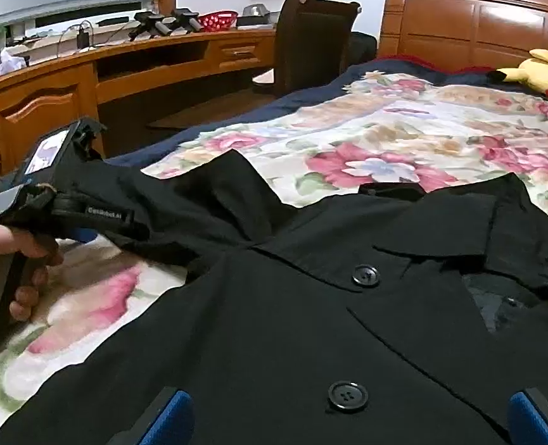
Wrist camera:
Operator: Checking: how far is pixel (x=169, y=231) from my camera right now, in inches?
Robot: 14.3 in
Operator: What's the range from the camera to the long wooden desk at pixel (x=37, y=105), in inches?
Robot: 36.3 in
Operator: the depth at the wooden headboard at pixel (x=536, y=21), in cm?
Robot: 115.2 cm
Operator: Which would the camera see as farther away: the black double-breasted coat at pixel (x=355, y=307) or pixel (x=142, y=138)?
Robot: pixel (x=142, y=138)
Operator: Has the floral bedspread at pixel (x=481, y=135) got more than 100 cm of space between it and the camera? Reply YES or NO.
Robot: NO
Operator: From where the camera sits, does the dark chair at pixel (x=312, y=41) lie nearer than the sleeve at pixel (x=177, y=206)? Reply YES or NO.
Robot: NO
